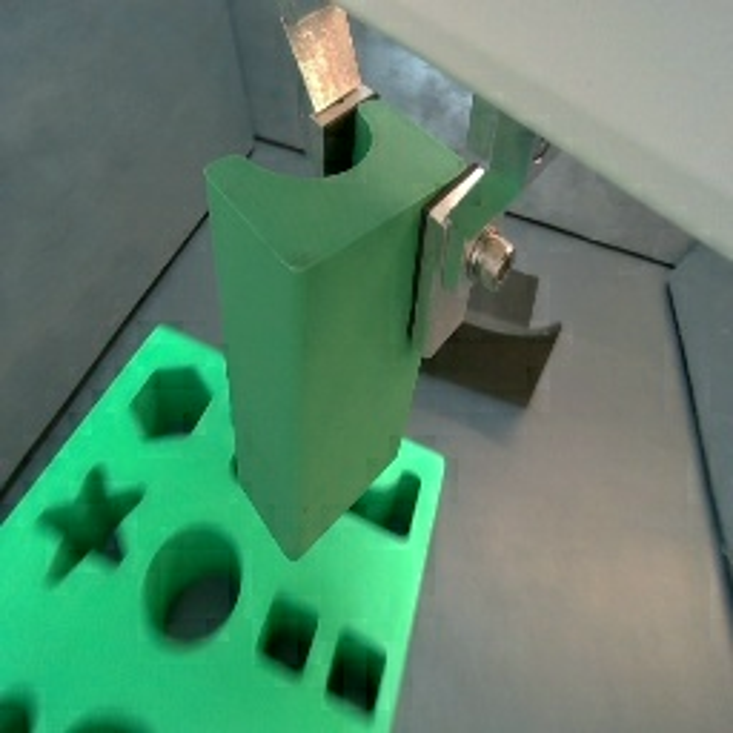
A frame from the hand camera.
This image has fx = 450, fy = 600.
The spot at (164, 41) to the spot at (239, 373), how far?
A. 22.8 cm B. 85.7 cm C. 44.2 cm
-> C. 44.2 cm
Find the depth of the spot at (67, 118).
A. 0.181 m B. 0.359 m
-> B. 0.359 m
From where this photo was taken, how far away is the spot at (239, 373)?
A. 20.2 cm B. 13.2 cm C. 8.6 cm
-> B. 13.2 cm
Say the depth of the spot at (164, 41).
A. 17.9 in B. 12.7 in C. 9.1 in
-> A. 17.9 in
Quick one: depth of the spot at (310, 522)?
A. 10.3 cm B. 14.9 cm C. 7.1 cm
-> B. 14.9 cm
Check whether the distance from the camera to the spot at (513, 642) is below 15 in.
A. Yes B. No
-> A. Yes
